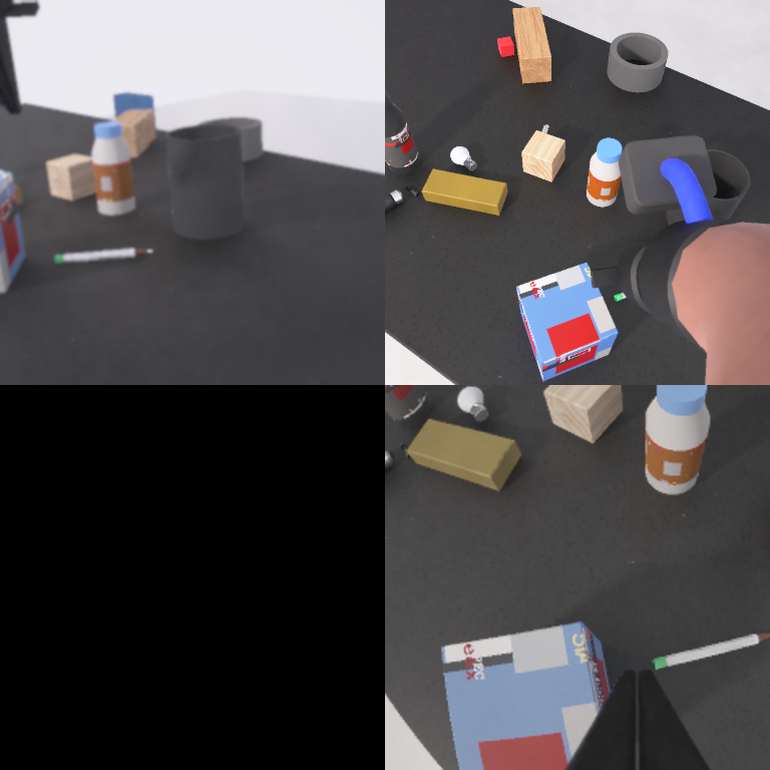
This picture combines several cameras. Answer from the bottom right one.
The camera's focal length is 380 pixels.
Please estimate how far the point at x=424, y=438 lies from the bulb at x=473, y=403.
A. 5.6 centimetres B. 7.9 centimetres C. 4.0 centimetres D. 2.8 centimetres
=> A
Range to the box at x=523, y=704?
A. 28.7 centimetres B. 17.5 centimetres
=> B
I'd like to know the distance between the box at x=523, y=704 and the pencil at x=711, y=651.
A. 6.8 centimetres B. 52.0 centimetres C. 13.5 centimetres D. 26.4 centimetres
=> C
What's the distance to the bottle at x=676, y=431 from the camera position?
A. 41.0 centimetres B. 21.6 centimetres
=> B
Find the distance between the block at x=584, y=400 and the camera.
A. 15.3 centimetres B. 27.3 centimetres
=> B
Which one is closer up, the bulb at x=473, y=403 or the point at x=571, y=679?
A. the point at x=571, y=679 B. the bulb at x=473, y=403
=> A
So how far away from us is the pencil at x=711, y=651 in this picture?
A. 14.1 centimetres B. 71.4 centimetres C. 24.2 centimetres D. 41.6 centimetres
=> C
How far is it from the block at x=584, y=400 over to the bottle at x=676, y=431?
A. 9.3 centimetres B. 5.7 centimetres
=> A
